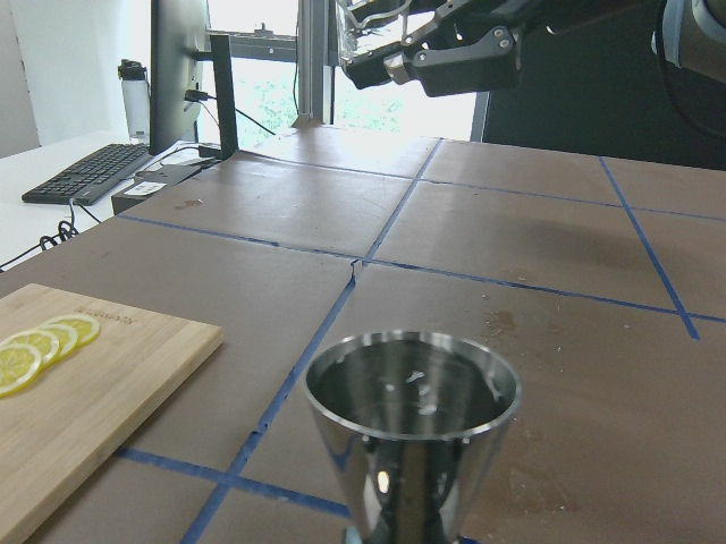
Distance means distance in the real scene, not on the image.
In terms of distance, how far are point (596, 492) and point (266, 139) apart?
109.0 centimetres

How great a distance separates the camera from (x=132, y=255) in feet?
2.286

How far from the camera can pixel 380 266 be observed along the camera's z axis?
0.710 meters

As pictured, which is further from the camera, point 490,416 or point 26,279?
point 26,279

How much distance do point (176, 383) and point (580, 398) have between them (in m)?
0.367

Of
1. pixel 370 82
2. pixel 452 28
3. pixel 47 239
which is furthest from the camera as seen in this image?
pixel 47 239

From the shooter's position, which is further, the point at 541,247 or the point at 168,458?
the point at 541,247

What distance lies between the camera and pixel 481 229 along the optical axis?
85.1 centimetres

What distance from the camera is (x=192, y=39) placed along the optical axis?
1124 millimetres

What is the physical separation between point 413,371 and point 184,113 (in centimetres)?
113.8

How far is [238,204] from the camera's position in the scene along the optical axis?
886mm

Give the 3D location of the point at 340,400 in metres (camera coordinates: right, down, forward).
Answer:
(-0.006, 0.031, 0.131)

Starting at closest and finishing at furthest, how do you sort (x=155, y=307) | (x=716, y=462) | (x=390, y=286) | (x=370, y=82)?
(x=370, y=82) → (x=716, y=462) → (x=155, y=307) → (x=390, y=286)

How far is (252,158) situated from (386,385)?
107.3 cm

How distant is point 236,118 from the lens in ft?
4.007

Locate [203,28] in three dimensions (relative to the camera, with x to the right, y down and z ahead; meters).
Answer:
(-0.363, -0.559, 1.194)

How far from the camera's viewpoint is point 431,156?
1.232m

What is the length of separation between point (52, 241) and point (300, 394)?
1.792 feet

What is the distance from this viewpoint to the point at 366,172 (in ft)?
3.580

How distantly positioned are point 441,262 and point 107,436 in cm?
47.4

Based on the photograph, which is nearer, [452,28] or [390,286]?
[452,28]

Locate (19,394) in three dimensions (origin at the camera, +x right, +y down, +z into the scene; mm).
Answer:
(-276, 96, 422)

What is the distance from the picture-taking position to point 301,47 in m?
1.371
